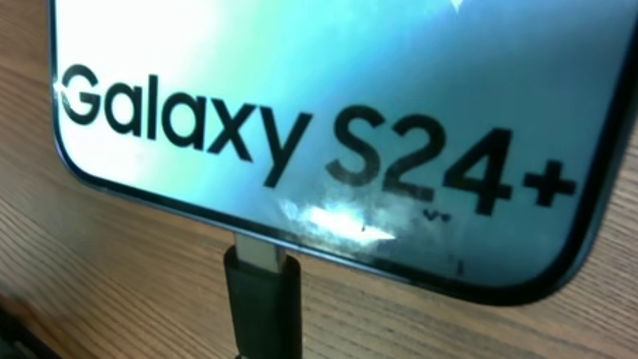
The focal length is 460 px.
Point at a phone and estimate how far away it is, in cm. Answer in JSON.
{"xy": [370, 110], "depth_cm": 5.1}
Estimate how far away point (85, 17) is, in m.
0.063
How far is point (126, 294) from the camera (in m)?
0.343
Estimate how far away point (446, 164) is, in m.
0.049
